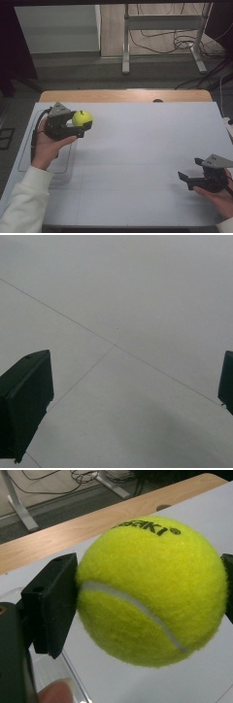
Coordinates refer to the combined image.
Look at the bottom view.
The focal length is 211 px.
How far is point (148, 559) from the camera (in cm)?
7.9
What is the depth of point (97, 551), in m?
0.090
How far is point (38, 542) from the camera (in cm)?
38.8
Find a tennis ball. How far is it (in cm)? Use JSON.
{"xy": [151, 590], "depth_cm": 7.6}
